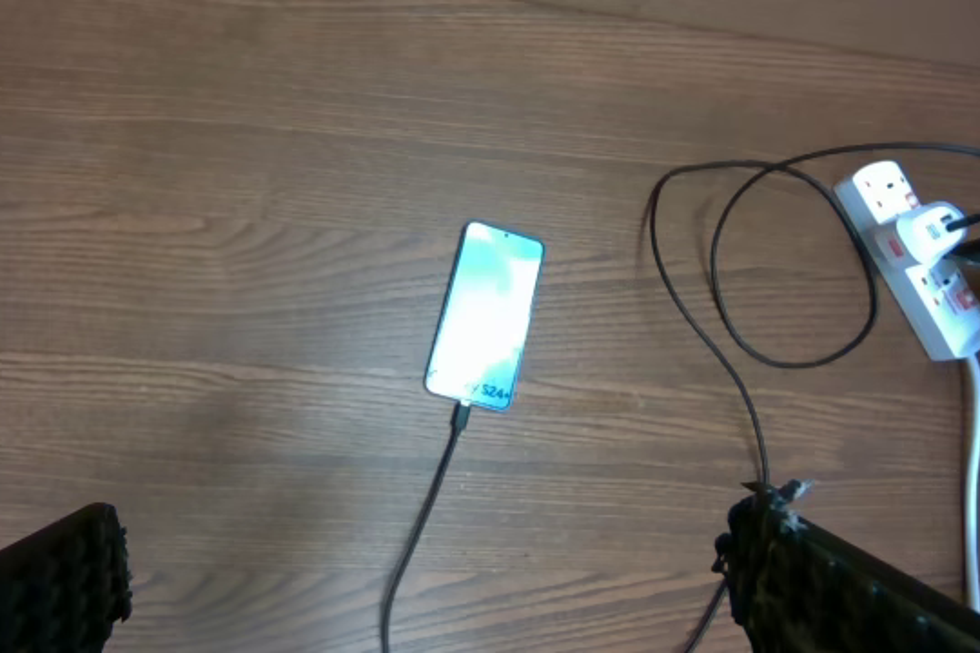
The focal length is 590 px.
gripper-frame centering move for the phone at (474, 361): Right 2.2 in; down 7.0 in
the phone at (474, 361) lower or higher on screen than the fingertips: Higher
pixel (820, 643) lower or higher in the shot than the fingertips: Lower
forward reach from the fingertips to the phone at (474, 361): 14.6 in
